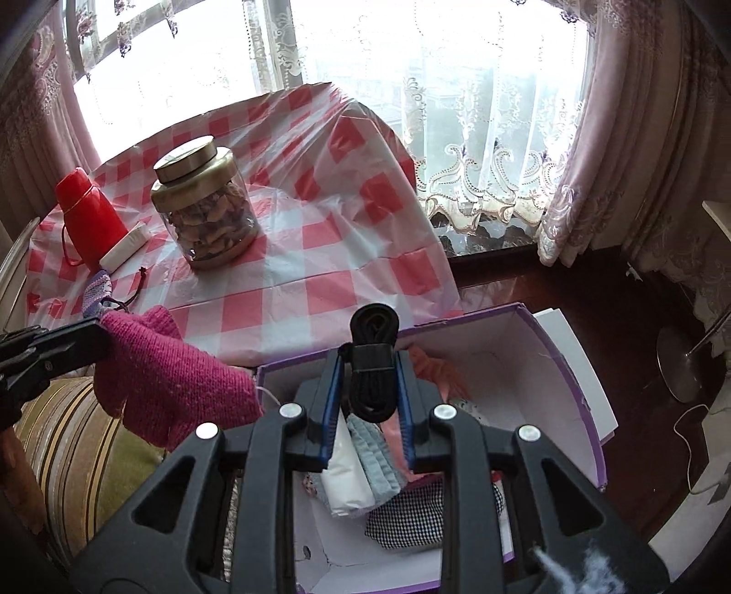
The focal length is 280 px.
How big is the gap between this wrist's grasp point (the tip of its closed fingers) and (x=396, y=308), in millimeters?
176

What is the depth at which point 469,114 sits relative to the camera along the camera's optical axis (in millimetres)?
736

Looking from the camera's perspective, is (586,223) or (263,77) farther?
(586,223)

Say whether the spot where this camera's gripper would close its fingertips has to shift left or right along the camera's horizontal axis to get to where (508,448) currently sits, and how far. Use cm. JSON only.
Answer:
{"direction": "right", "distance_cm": 3.9}

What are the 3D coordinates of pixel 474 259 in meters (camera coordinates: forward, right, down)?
(1.181, 0.465, -0.110)

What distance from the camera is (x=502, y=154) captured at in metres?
0.884

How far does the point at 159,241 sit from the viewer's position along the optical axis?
441 mm

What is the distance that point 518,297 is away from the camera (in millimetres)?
1070

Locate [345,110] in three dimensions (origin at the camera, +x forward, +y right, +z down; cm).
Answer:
(35.9, -3.6, -25.7)

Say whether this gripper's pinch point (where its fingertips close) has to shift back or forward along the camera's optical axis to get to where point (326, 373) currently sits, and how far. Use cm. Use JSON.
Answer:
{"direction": "back", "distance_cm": 2.8}

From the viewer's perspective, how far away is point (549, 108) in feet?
2.337

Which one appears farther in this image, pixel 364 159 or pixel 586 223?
pixel 586 223

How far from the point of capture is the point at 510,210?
107.0 centimetres

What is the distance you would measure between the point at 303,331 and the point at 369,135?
10.71 inches

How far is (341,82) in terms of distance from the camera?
65.3cm

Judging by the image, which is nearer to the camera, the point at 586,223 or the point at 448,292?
the point at 448,292

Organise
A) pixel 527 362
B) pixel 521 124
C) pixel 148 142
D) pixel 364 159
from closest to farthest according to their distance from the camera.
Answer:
pixel 527 362, pixel 364 159, pixel 148 142, pixel 521 124

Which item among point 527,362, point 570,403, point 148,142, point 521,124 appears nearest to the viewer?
point 570,403

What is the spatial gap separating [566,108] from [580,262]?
0.783 meters

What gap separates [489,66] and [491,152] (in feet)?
1.098

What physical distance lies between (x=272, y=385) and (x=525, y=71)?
1067mm

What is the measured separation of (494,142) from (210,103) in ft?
3.032

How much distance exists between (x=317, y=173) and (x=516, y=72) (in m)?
0.789

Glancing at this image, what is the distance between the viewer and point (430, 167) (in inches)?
35.70

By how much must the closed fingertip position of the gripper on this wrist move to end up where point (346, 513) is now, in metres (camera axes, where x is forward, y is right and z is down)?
(0.065, -0.023, 0.175)

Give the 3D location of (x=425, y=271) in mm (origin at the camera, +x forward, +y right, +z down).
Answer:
(338, 68, -15)

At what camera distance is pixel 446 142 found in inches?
32.74
